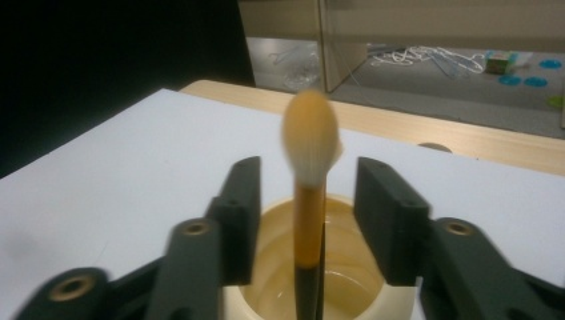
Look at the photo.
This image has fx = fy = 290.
**What's the z-distance of pixel (x=163, y=115) from the camera? (in millimetres) Return JSON.**
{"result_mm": 531}

**Is the distance from the camera to pixel (x=468, y=68) greater than the distance to the cup at pixel (x=356, y=276)? Return JSON.**
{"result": true}

**what is distance of pixel (x=327, y=48) to the camera
(in millimetres) Return JSON.**
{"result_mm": 1750}

**Pixel (x=269, y=82): less than 5000 millimeters from camera? Return JSON.**
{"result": true}

**For this image, determine the depth of pixel (x=112, y=40). (in millimetres) Return JSON.**
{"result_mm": 956}

**Give the depth of pixel (x=148, y=276) relative to the camera. (in millimetres) Return JSON.**
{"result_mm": 64}

**For this image, determine the depth of pixel (x=39, y=39). (in millimetres) Return JSON.**
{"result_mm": 808}

